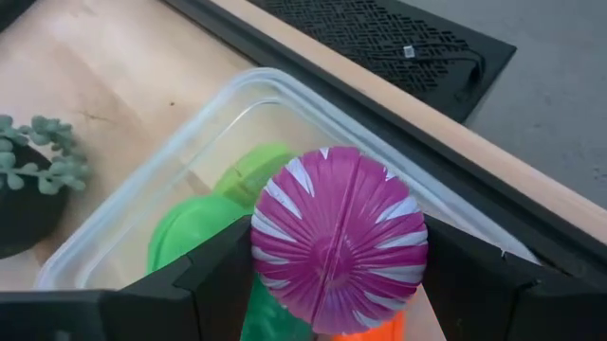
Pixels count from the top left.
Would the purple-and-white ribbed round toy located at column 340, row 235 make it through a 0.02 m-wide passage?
no
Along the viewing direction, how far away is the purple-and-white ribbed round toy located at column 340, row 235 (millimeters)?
83
